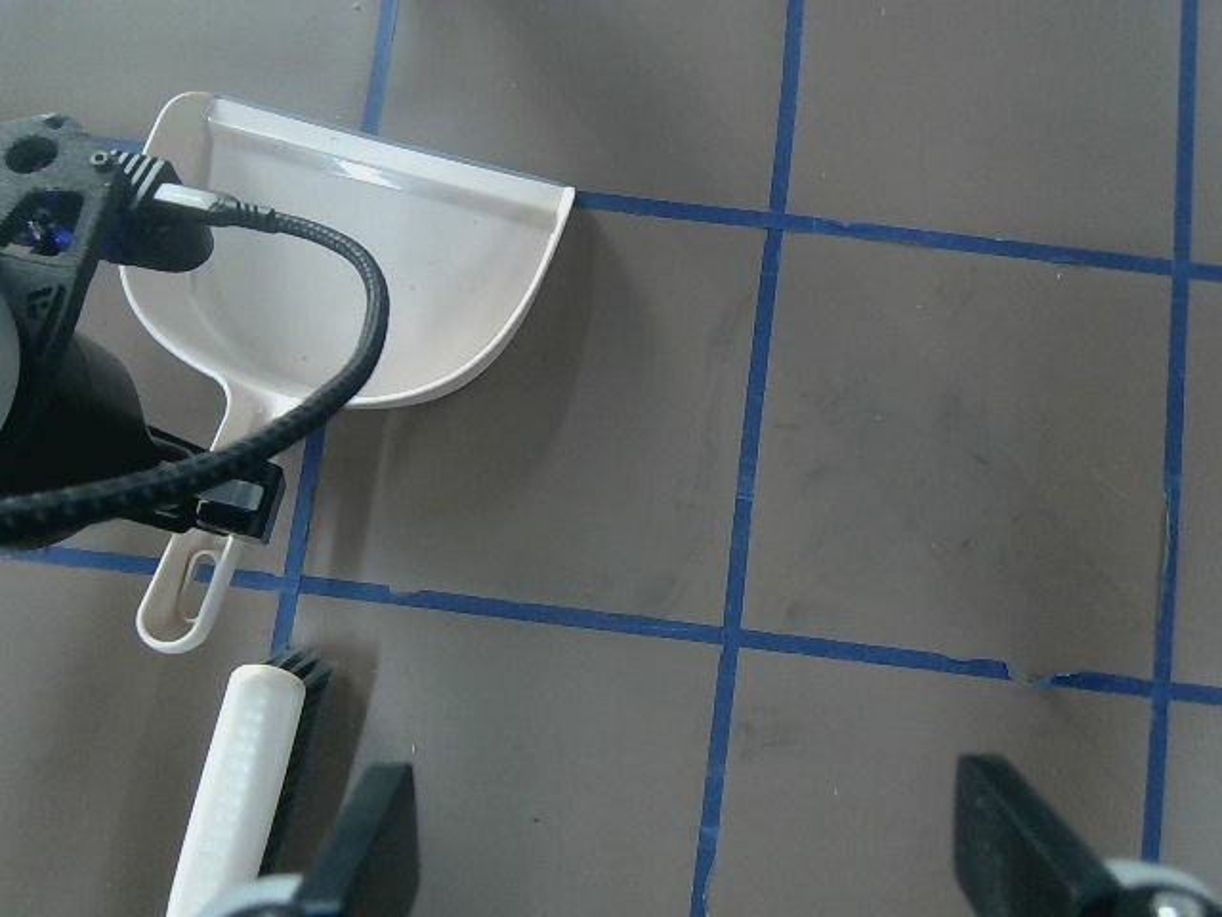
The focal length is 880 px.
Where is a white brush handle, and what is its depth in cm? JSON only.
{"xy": [260, 711], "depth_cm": 42.7}
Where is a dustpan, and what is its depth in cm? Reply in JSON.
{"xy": [461, 234], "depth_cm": 50.3}
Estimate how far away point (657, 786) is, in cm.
47.6
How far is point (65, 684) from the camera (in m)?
0.482
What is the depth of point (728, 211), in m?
0.508
